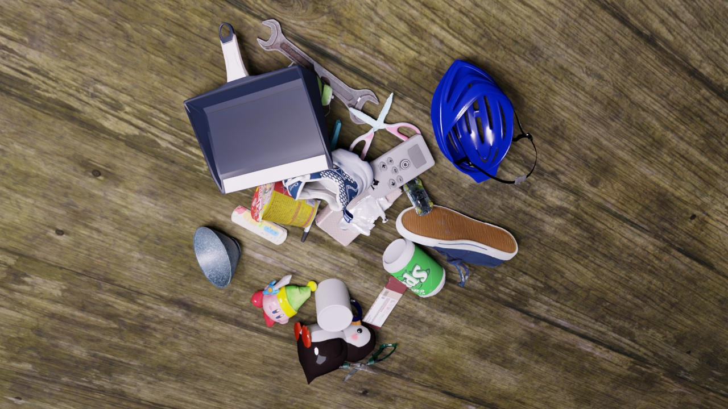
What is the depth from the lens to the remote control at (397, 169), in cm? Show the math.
Edge pixels: (367, 189), (429, 150)
Physical size across the view ≈ 14.8 cm
Size in the image = √((429 - 367)² + (189 - 150)²) = 73 px
Focal length ≈ 520 px
Depth = focal length · physical size / size in the image = 520 · 14.8 / 73 = 105.4 cm
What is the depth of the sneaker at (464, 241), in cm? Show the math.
Edge pixels: (396, 219), (517, 251)
Physical size across the view ≈ 28.2 cm
Size in the image = √((517 - 396)² + (251 - 219)²) = 125 px
Depth = focal length · physical size / size in the image = 520 · 28.2 / 125 = 117.3 cm
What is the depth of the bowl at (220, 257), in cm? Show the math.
Edge pixels: (216, 230), (217, 287)
Physical size across the view ≈ 12.1 cm
Size in the image = √((217 - 216)² + (287 - 230)²) = 57 px
Depth = focal length · physical size / size in the image = 520 · 12.1 / 57 = 110.4 cm
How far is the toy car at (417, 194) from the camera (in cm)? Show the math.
Edge pixels: (409, 181), (428, 213)
Physical size across the view ≈ 8.0 cm
Size in the image = √((428 - 409)² + (213 - 181)²) = 37 px
Depth = focal length · physical size / size in the image = 520 · 8.0 / 37 = 112.4 cm
